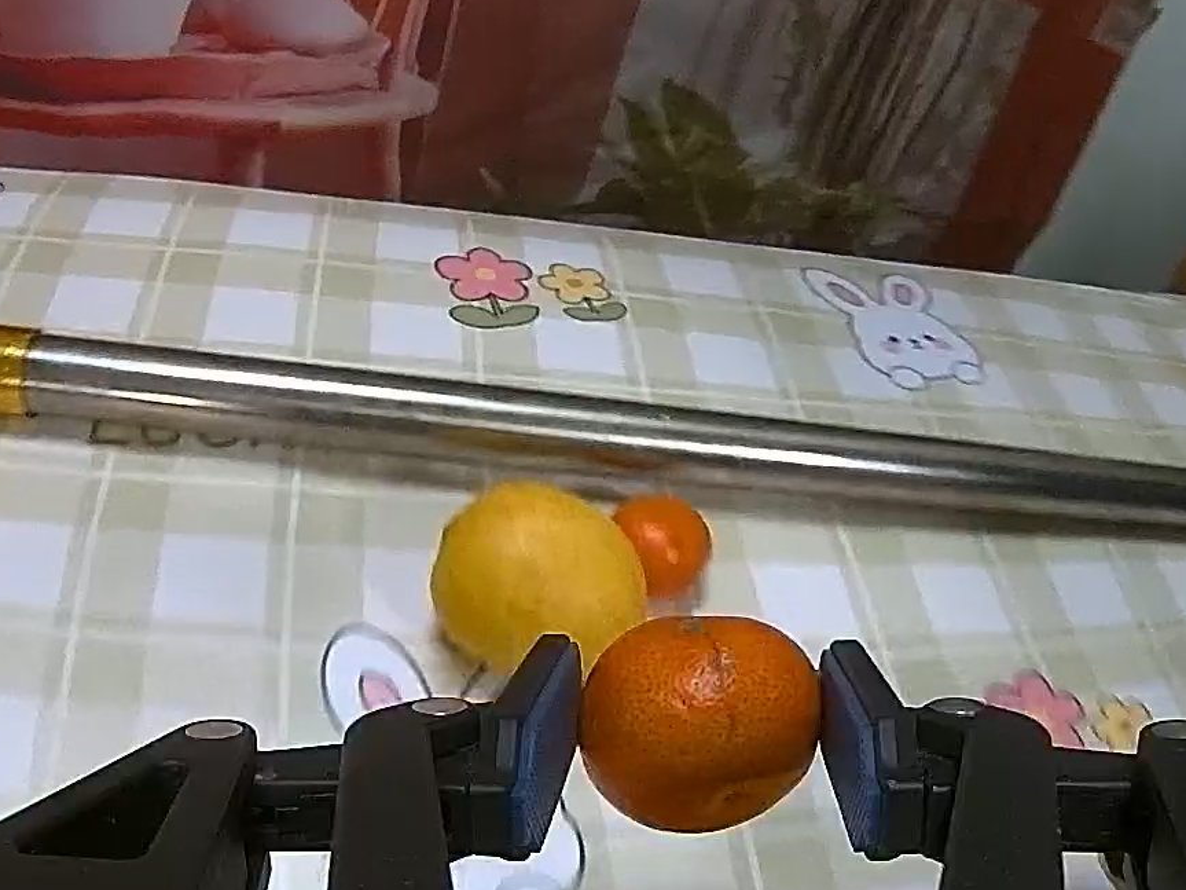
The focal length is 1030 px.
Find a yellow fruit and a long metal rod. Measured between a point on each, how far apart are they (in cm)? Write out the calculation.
Yellow fruit: at (525, 564), depth ≈ 26.8 cm
Long metal rod: at (14, 372), depth ≈ 28.5 cm
Difference across the image ≈ 18.7 cm
Depth difference = 28.5 - 26.8 = 1.7 cm
Total distance = √(difference across the image² + depth difference²) = √(18.7² + 1.7²) = 18.8 cm
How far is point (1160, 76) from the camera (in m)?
1.00
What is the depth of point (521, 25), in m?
0.59
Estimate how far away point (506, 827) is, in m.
0.10
